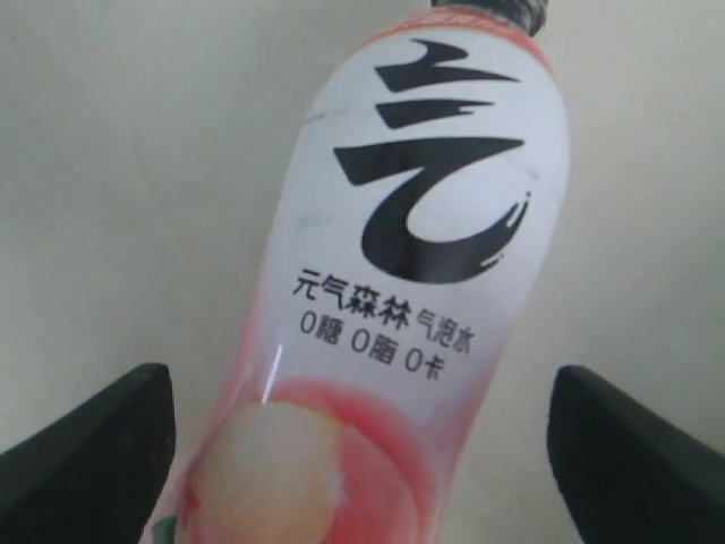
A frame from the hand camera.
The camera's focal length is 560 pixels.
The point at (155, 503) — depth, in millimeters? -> approx. 110 mm
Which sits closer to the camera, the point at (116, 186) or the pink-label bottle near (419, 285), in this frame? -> the pink-label bottle near (419, 285)
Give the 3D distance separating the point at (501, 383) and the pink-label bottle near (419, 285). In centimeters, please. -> approx. 7.0 cm
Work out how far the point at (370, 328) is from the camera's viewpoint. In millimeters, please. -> approx. 108 mm
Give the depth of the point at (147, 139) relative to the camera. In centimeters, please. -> approx. 19.2 cm
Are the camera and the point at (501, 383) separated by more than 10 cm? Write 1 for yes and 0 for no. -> 1
